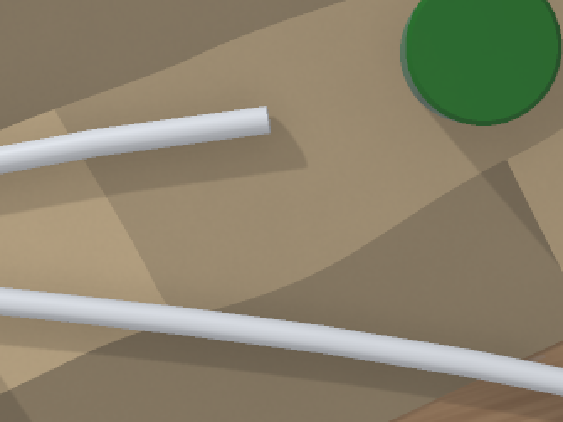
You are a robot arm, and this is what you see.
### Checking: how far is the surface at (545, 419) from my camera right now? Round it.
0.18 m

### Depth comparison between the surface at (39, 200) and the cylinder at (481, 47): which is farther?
the surface at (39, 200)

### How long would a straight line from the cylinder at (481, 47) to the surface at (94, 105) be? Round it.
0.06 m

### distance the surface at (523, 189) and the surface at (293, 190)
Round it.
0.03 m

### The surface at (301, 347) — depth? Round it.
0.18 m

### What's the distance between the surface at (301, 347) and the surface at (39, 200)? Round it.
0.04 m

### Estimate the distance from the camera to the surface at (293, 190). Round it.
0.18 m

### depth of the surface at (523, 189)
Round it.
0.18 m

